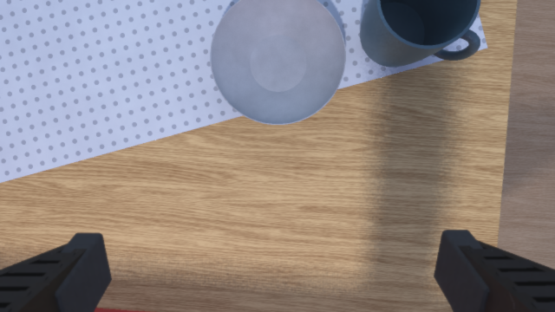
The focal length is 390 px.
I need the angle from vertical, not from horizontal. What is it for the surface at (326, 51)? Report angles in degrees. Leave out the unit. 53
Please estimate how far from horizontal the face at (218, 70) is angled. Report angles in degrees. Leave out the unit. 49
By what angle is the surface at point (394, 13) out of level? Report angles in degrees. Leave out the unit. 0
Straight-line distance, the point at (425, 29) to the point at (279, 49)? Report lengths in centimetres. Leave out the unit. 16.9
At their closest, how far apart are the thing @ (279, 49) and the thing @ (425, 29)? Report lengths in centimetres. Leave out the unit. 2.1
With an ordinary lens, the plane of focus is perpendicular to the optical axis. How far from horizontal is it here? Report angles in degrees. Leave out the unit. 2
